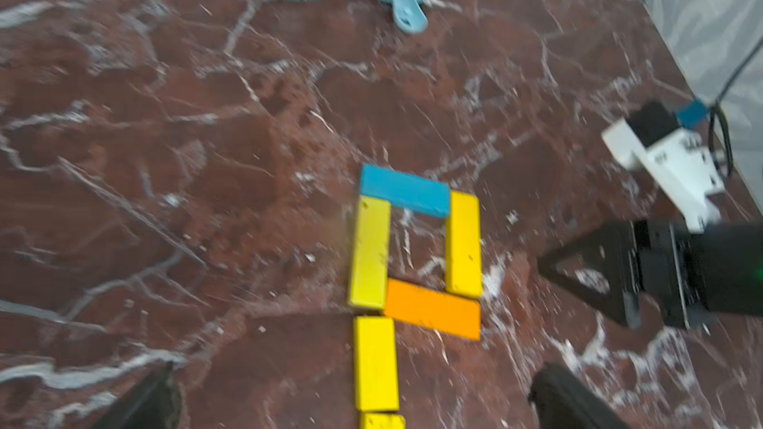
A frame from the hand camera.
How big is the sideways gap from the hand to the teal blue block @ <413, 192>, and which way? Roughly 5.5 cm right for the teal blue block @ <413, 192>.
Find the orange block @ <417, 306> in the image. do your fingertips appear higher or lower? In the image, the fingertips appear lower than the orange block @ <417, 306>.
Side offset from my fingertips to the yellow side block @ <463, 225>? Approximately 10.2 cm right.
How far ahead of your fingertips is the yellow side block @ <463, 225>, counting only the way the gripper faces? The yellow side block @ <463, 225> is 24.1 cm ahead.
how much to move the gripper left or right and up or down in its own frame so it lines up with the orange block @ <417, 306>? The sideways and vertical offset from the gripper's axis to the orange block @ <417, 306> is 5.2 cm right and 15.5 cm down.
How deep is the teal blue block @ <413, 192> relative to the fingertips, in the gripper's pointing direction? The teal blue block @ <413, 192>: 25.4 cm.
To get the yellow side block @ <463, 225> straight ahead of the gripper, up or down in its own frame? To aim directly at the yellow side block @ <463, 225>, the end effector must shift, in its own frame, down.
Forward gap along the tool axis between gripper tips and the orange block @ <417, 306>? 17.6 cm more.
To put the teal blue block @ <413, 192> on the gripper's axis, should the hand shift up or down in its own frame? For pointing at the teal blue block @ <413, 192>, the required vertical shift in the gripper frame is down.
